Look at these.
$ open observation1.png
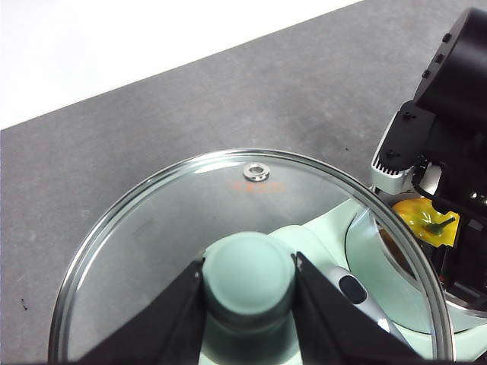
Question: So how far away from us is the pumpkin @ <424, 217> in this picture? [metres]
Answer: 0.318 m

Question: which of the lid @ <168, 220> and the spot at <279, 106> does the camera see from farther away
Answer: the spot at <279, 106>

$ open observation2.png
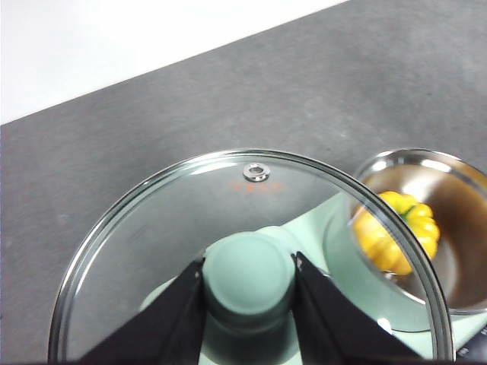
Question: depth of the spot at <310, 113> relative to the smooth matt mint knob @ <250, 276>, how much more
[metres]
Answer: 0.455 m

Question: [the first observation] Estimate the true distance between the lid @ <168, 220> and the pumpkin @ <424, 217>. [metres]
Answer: 0.256 m

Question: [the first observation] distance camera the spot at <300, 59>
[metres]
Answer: 0.624 m

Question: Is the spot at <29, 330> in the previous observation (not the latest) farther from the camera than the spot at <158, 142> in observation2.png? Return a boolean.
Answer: false

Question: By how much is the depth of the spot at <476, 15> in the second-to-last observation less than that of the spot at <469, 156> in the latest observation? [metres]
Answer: 0.349 m

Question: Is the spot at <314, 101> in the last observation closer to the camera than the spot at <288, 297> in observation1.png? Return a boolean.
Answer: false

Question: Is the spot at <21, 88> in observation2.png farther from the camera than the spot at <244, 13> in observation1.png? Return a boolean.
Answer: false

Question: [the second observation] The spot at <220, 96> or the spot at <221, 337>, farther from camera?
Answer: the spot at <220, 96>

